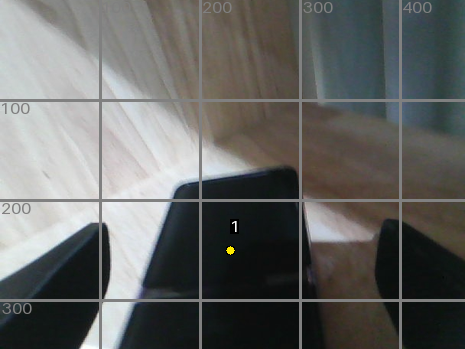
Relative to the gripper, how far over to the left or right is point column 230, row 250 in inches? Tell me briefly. From here, 0.2 inches to the left.
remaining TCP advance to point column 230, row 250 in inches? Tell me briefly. Roughly 0.7 inches ahead of the tips.
